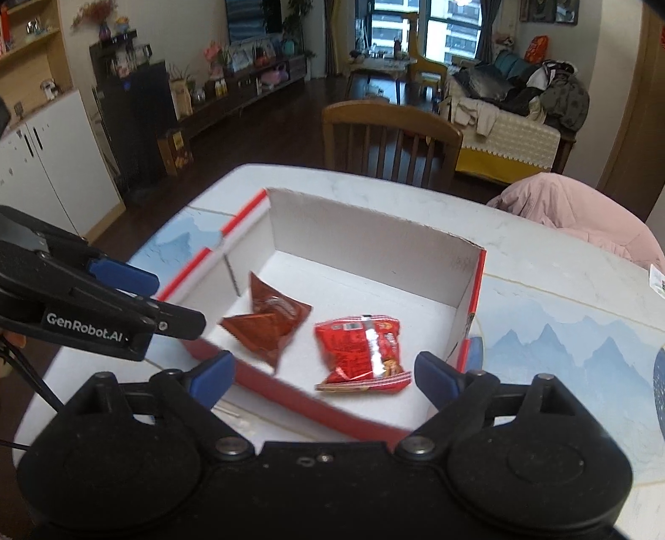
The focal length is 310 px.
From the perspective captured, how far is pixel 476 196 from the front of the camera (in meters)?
1.80

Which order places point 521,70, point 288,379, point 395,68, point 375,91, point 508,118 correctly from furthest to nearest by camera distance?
point 375,91, point 395,68, point 521,70, point 508,118, point 288,379

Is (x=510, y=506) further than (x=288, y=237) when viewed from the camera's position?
No

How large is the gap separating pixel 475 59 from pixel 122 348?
16.498ft

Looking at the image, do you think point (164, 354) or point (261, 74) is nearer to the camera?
point (164, 354)

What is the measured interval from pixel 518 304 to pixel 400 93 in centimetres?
354.6

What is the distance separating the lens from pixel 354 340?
33.0cm

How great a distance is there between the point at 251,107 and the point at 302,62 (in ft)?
4.00

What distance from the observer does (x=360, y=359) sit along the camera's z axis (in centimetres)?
30.9

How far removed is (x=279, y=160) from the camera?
2.23 m

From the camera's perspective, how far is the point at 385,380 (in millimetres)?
294

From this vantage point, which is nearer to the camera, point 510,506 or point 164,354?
point 510,506

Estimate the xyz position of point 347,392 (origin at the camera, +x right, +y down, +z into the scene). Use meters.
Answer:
(0.016, 0.129, 0.315)

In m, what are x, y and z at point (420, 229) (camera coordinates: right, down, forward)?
(0.098, -0.045, 0.340)

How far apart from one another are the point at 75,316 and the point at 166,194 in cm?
224.7

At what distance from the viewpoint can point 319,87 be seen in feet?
12.14

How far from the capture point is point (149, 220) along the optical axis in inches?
69.72

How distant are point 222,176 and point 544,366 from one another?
2186mm

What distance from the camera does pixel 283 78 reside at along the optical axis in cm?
339.9

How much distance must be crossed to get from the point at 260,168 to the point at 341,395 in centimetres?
51.7

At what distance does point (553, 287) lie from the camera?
1.349 ft

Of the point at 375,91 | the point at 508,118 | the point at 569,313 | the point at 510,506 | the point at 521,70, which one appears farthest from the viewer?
the point at 375,91

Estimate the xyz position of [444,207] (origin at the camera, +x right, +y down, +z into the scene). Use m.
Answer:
(0.205, -0.115, 0.545)
